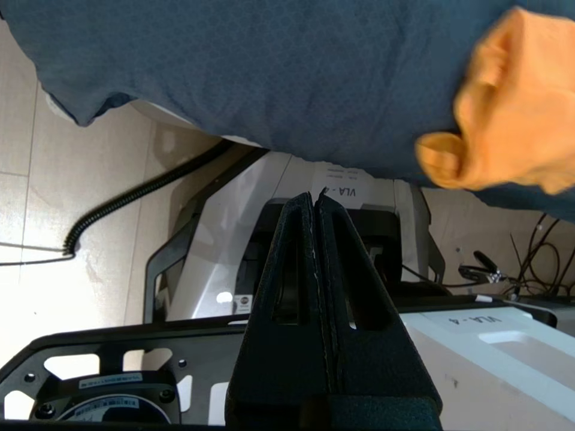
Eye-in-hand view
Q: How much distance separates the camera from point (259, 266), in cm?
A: Around 70.5 cm.
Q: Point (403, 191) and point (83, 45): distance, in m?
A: Approximately 0.627 m.
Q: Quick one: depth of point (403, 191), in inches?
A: I'd say 30.4 in.
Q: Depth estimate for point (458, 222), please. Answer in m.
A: It's about 1.165 m away.
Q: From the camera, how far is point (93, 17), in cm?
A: Roughly 25.8 cm.
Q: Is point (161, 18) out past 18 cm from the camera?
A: Yep
